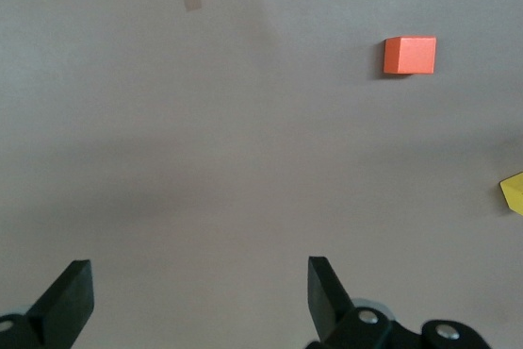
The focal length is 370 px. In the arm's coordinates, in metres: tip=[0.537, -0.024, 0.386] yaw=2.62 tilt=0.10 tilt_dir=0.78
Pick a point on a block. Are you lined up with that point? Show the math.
Block: at (409, 54)
Spot straight below the gripper: (225, 120)
Gap right in the image ~ 0.249 m
Gap up in the image ~ 0.095 m
Image right, in the arm's axes = (cos(yaw), sin(yaw)) = (cos(2.62), sin(2.62)) = (-0.867, 0.498)
Image up, in the arm's axes = (-sin(yaw), cos(yaw)) = (-0.498, -0.867)
Move = gap right * image right + gap up * image up = 0.249 * (-0.867, 0.498) + 0.095 * (-0.498, -0.867) = (-0.263, 0.042) m
New position = tip + move = (0.537, -0.024) + (-0.263, 0.042) = (0.274, 0.018) m
Distance to move = sqrt((-0.263)**2 + 0.042**2) = 0.266 m
Lined up (within 0.02 m)? 0.266 >= 0.02, so no
